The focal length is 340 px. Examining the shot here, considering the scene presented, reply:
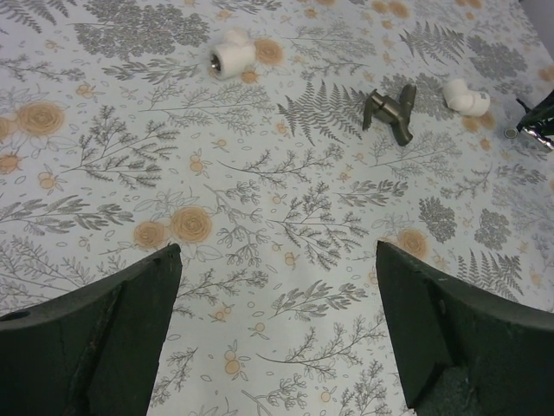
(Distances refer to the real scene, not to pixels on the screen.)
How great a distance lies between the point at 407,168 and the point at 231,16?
316 millimetres

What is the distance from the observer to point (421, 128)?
493mm

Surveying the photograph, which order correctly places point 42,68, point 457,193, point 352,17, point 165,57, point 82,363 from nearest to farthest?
point 82,363
point 42,68
point 165,57
point 457,193
point 352,17

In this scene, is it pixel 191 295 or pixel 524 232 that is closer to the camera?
pixel 191 295

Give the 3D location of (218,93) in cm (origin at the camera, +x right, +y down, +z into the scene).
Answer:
(-7.7, -13.9, 40.7)

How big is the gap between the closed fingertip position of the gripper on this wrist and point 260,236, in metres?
0.210

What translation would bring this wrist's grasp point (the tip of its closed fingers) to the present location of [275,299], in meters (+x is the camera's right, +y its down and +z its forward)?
(-0.004, 0.070, 0.189)

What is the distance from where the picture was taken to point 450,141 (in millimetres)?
502

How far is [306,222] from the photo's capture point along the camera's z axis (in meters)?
0.380

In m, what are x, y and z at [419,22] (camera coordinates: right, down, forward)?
(0.241, -0.327, 0.590)

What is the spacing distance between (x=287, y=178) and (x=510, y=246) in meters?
0.326

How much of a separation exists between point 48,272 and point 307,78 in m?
0.373

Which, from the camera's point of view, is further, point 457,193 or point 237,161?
point 457,193

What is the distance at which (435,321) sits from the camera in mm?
92

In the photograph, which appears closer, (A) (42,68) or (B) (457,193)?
(A) (42,68)

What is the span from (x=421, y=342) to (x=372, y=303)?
28.0cm

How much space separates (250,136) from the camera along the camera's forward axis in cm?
39.9

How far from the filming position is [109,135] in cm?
34.8

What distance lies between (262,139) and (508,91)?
48.5 centimetres

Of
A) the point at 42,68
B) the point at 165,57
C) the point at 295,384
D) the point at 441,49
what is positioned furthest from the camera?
the point at 441,49

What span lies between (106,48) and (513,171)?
0.590 m

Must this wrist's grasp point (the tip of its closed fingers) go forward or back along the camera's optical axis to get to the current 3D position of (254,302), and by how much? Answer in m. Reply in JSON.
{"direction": "forward", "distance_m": 0.181}

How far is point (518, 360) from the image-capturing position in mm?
60

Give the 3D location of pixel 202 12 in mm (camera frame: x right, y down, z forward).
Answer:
(-106, -260, 446)

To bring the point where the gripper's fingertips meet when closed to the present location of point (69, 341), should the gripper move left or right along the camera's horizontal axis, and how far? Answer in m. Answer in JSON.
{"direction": "left", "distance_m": 0.043}

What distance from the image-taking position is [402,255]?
0.126 metres

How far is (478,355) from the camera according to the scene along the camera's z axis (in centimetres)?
7.3
